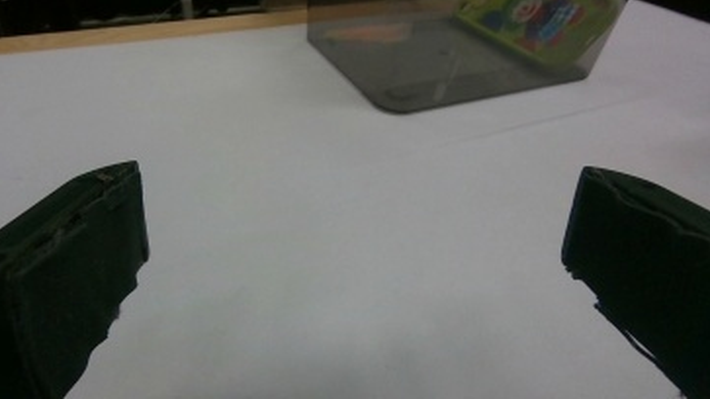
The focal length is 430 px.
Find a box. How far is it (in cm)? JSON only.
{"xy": [462, 14], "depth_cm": 27.8}
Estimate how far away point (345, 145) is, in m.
0.280
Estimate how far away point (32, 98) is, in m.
0.305
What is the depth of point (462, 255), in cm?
21.3
